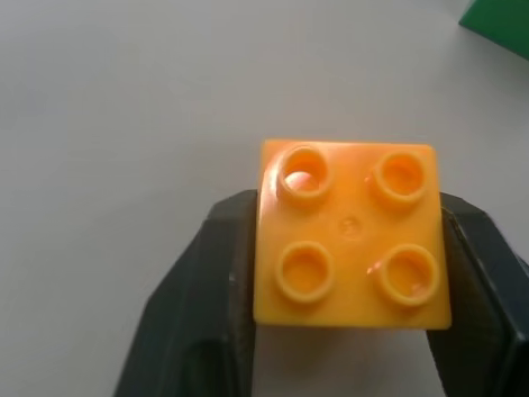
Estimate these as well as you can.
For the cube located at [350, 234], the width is 3.3 cm.
